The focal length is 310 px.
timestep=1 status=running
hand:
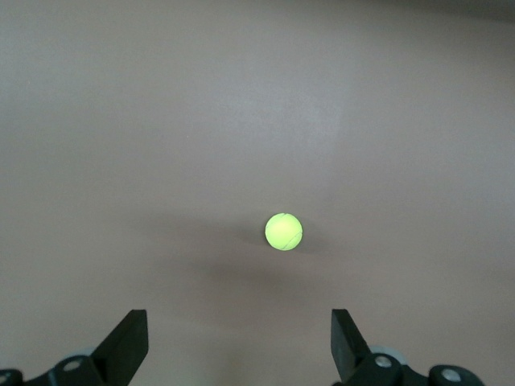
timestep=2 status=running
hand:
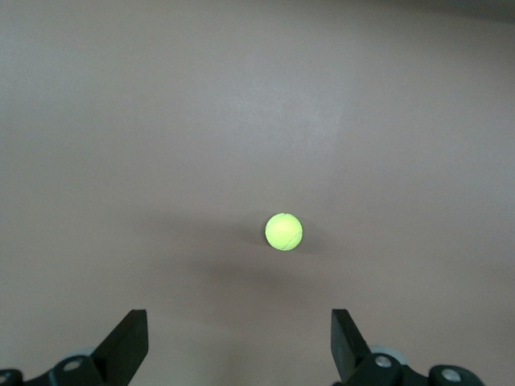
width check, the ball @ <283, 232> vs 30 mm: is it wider yes
